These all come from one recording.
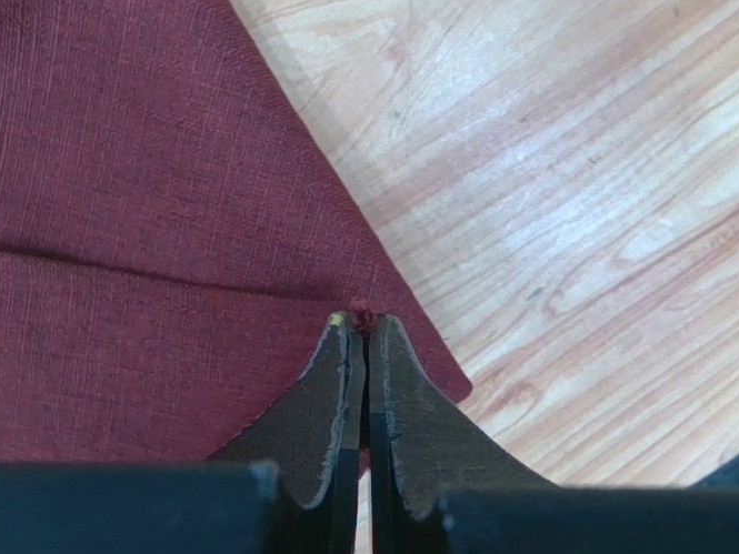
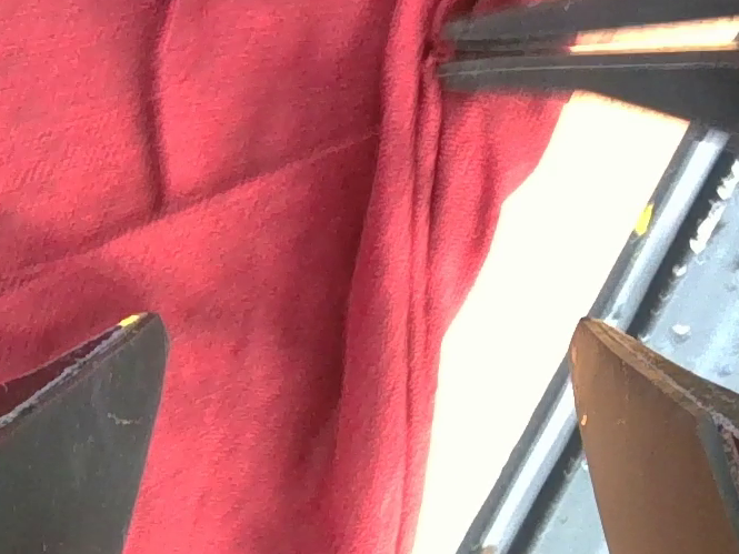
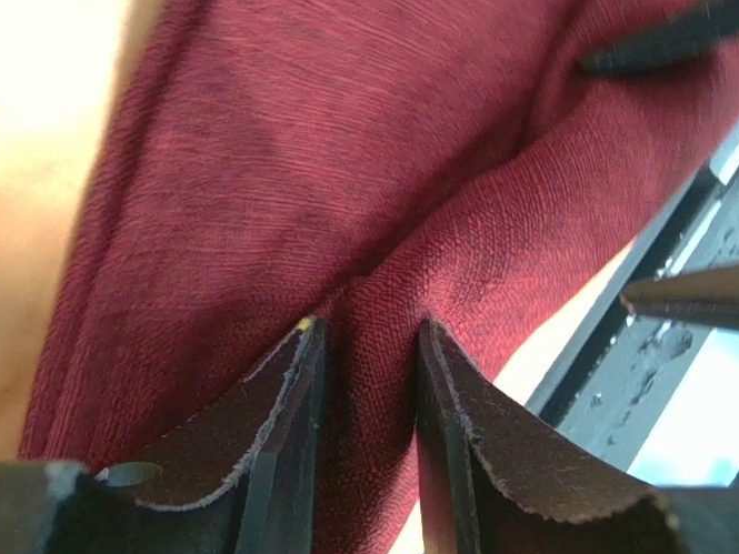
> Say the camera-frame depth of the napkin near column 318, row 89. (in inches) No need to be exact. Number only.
5
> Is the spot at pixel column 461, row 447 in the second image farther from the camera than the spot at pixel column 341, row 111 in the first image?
Yes
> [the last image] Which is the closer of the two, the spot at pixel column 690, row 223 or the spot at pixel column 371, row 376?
spot at pixel column 371, row 376
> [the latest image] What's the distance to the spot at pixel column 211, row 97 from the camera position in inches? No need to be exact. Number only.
5
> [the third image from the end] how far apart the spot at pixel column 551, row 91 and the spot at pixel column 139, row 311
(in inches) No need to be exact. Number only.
5
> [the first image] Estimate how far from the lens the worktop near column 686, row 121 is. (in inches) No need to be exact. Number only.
8
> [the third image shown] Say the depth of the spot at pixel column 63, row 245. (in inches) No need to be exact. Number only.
4
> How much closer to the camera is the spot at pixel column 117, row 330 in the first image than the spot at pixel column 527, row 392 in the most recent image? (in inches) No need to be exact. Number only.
3
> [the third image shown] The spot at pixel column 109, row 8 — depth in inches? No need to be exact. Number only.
4
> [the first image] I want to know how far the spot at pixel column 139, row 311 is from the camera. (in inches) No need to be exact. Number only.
8
